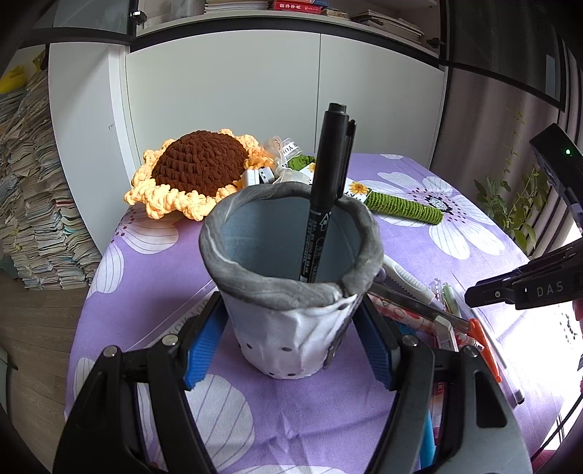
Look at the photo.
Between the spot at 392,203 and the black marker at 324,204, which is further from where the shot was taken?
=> the spot at 392,203
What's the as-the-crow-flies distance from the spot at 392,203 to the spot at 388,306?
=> about 15.1 centimetres
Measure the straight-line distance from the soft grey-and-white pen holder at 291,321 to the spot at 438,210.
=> about 28.0 centimetres
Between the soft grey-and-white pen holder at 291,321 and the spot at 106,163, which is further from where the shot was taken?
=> the spot at 106,163
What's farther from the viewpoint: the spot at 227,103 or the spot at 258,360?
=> the spot at 227,103
